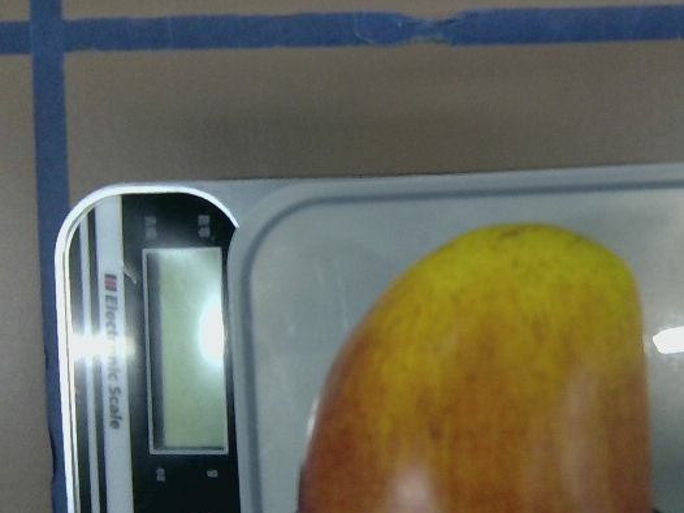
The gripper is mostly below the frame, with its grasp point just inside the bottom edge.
Input: Looking at the image, does the scale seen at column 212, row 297 sit to the right of the end effector?
Output: No
Input: How far forward of the tool tip is the scale, along the tool axis, in millimeters?
Output: The scale is 5 mm ahead.
